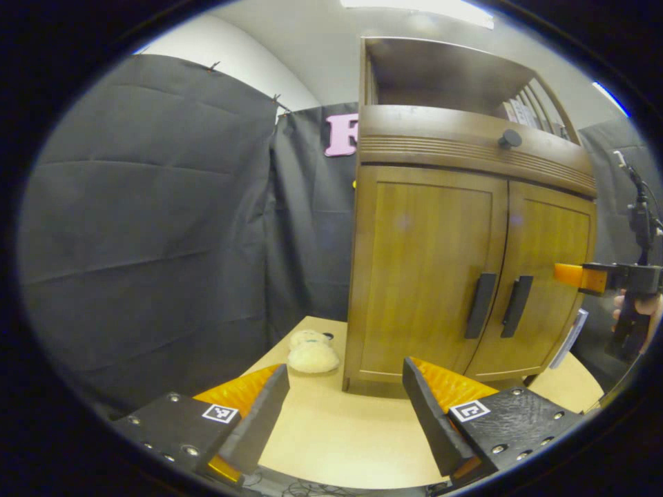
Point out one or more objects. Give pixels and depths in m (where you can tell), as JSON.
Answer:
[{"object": "round knob", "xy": [509, 139]}, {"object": "dark vertical handle", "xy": [484, 305], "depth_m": 0.284}, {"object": "brown wooden shoe cabinet", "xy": [463, 207], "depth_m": 0.289}, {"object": "table", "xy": [339, 442]}]

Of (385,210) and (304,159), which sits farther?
(304,159)

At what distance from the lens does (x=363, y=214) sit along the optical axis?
0.331 meters

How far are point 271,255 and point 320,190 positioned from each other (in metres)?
0.406

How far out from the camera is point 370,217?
12.96 inches

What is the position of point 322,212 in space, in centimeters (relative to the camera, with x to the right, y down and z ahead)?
(-4.1, -18.0, 95.1)

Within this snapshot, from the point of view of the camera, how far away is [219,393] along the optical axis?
78 mm

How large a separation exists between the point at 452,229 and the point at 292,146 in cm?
94.1

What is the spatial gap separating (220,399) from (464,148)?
0.420m

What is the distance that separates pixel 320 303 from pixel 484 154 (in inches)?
35.44

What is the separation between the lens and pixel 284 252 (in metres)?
0.986

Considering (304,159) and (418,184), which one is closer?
(418,184)

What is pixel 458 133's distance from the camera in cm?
26.6

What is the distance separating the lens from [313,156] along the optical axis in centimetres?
95.2

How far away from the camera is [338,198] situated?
0.937 metres

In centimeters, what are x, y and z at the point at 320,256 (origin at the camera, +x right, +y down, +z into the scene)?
(-5.0, 3.9, 96.2)

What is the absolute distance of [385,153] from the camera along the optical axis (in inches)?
11.78

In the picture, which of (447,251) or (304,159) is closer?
(447,251)
